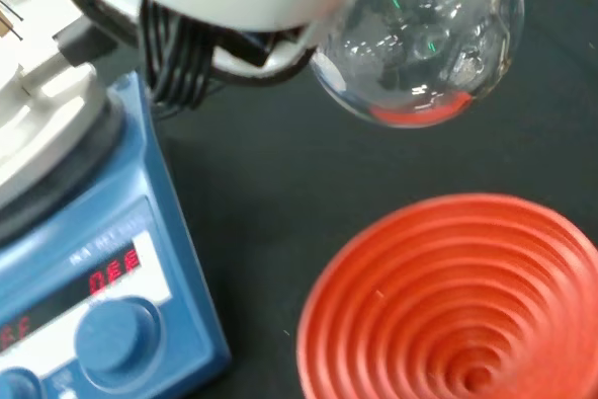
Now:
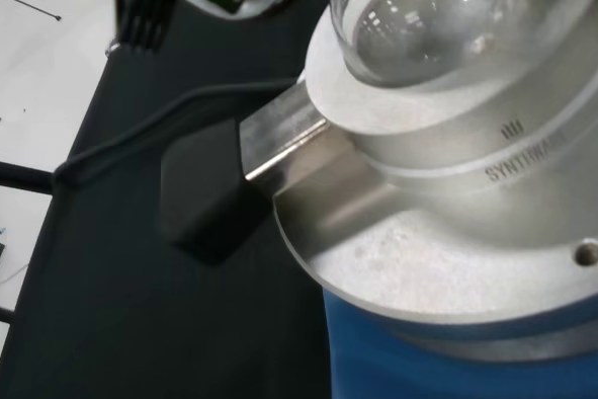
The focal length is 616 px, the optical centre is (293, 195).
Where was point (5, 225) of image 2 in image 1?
out of view
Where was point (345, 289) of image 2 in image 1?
out of view
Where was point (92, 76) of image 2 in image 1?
out of view
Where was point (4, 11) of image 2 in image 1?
out of view
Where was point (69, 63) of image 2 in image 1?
out of view
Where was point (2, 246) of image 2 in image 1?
out of view
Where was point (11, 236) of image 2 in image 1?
out of view
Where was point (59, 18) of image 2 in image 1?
out of view
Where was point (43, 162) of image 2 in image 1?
out of view
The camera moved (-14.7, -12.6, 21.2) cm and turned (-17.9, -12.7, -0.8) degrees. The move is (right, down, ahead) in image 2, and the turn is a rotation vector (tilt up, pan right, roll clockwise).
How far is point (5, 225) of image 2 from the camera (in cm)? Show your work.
Same point in image 1: out of view, so can't triangulate
Depth by eye ≈ 244.1 cm
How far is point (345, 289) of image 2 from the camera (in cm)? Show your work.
Same point in image 1: out of view, so can't triangulate
Depth by eye ≈ 16.1 cm
